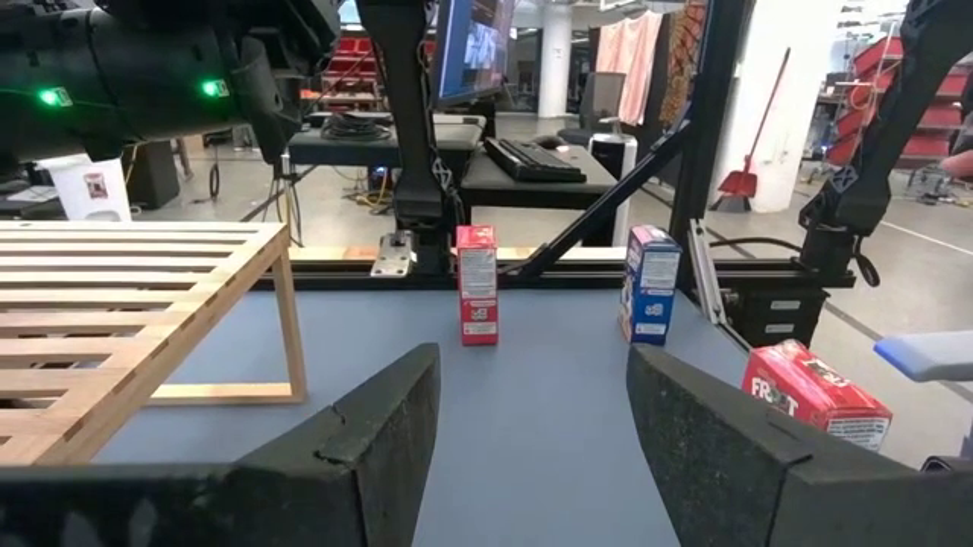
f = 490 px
**Question:** If the end effector should aim straight at the small red cardboard cereal box seen at x=788, y=379, what in-plane move is needed? Answer in cm. Format: JSON Use signs: + is right and up.
**Answer:** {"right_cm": 17.3, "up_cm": -10.6}

**Question:** How far ahead of your fingertips is the small red cardboard cereal box seen at x=788, y=379, counting only the way the gripper faces? Answer in cm. Format: JSON
**Answer:** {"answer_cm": 16.7}

